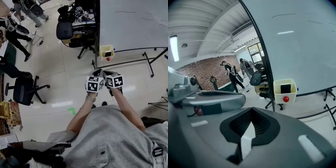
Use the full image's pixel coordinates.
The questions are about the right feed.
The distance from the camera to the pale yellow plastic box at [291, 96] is 8.0 in.
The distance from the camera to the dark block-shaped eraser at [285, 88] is 9.0 in.
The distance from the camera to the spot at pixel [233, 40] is 87.5 in.
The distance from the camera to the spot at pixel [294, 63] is 8.3 in.
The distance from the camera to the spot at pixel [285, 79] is 10.8 in.
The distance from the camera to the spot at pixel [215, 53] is 106.6 in.
